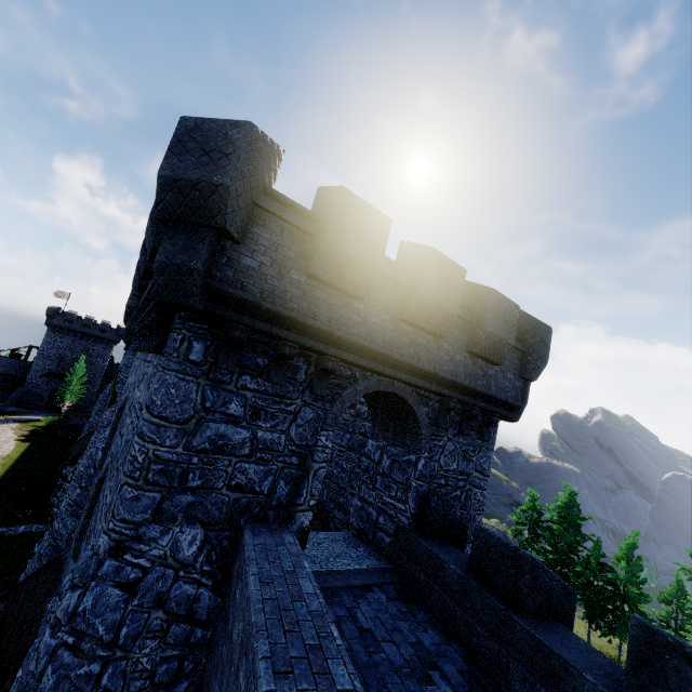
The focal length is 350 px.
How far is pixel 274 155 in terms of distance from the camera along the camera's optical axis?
21.1 feet

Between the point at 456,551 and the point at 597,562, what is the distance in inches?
1402

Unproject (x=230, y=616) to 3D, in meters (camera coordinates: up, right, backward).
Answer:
(-3.94, -1.68, -5.04)

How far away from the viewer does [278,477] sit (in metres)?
6.89

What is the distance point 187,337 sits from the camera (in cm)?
606

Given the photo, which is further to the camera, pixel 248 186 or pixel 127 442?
pixel 127 442

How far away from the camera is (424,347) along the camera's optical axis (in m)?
8.51

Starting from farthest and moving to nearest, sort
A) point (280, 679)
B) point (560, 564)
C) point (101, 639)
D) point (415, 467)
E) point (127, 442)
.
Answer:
point (560, 564)
point (415, 467)
point (127, 442)
point (101, 639)
point (280, 679)

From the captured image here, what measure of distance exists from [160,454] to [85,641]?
253cm

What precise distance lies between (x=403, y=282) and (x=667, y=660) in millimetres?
6869

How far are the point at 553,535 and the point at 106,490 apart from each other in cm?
4324

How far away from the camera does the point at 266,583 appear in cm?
463

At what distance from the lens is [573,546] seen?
36.3 metres

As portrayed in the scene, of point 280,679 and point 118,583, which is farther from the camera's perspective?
point 118,583

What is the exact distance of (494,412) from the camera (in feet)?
33.7

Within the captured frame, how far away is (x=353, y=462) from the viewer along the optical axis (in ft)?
44.5

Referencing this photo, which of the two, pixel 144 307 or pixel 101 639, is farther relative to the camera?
pixel 144 307

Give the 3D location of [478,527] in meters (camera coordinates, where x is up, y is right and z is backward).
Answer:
(-3.59, 2.62, -6.86)

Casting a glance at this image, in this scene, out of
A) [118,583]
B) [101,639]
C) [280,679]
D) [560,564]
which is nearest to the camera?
[280,679]

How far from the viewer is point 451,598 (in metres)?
6.63

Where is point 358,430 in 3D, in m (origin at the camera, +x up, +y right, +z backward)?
(-3.41, 0.50, -13.88)

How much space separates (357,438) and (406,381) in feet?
20.6

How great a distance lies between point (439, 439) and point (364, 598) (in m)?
4.19
